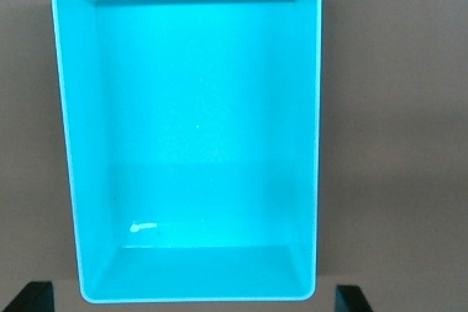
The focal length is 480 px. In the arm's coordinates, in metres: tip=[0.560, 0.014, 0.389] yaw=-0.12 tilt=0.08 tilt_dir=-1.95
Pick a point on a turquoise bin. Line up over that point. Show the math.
Turquoise bin: at (190, 77)
Where the gripper would land: (224, 110)
Gap right in the image: about -0.037 m
Gap up in the image: about 0.038 m
Image right, in the arm's axes = (cos(yaw), sin(yaw)) = (cos(-0.12), sin(-0.12)) = (0.993, -0.120)
Image up, in the arm's axes = (-sin(yaw), cos(yaw)) = (0.120, 0.993)
Move = gap right * image right + gap up * image up = -0.037 * (0.993, -0.120) + 0.038 * (0.120, 0.993) = (-0.032, 0.042) m
New position = tip + move = (0.560, 0.014) + (-0.032, 0.042) = (0.528, 0.056) m
Length of the move = sqrt((-0.032)^2 + 0.042^2) = 0.053 m
Already lined up (within 0.02 m)? 0.053 >= 0.02, so no
